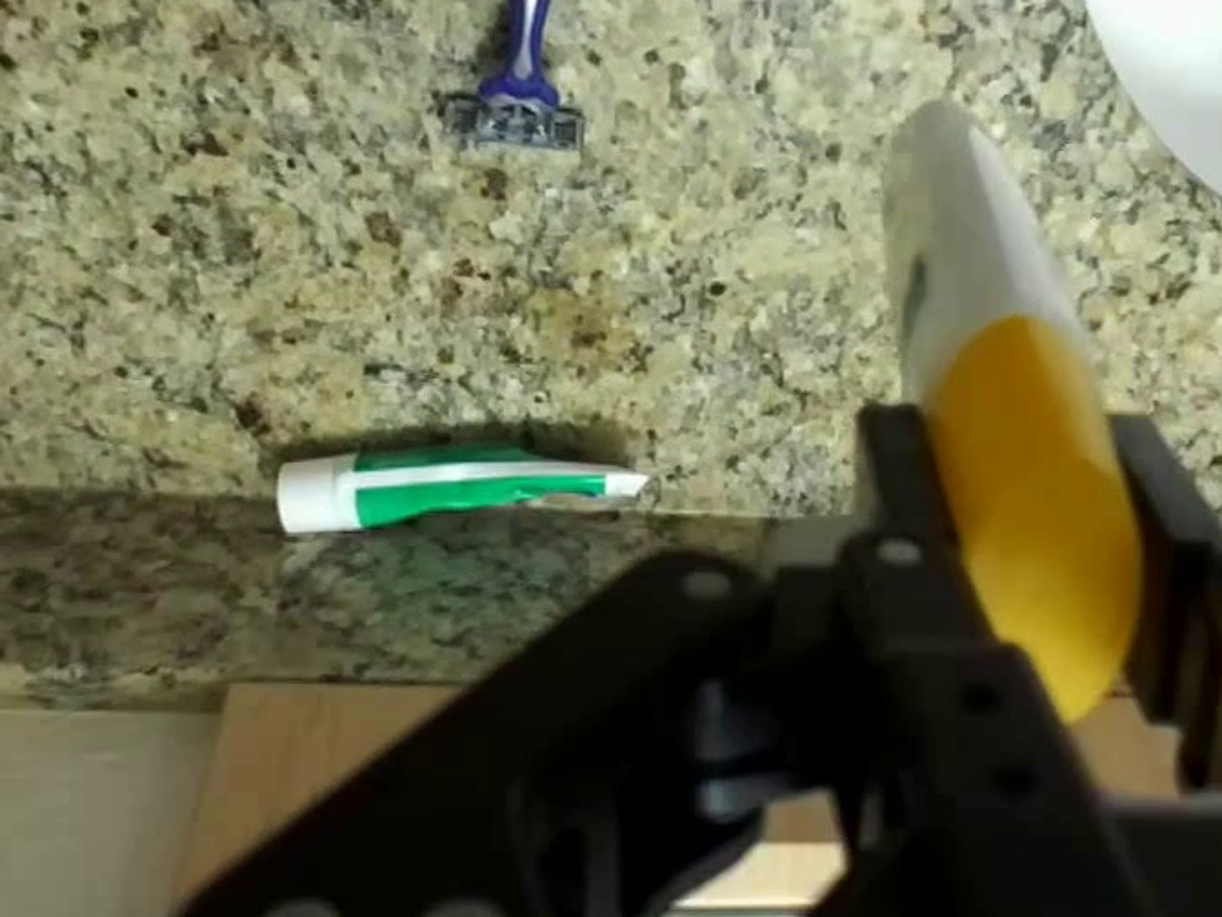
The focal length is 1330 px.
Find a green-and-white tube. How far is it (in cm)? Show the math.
Position in the image: (340, 493)
Edges: (276, 501), (585, 464)
Apparent size = √((585 − 276)² + (501 − 464)²) = 311 px
True size ≈ 9.8 cm
Depth = focal length × true size ÷ apparent size = 1330 × 9.8 ÷ 311 = 41.9 cm
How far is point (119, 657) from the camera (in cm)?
38.7
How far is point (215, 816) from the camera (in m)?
0.352
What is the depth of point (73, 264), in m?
0.397
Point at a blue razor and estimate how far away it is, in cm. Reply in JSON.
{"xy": [519, 117], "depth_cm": 37.8}
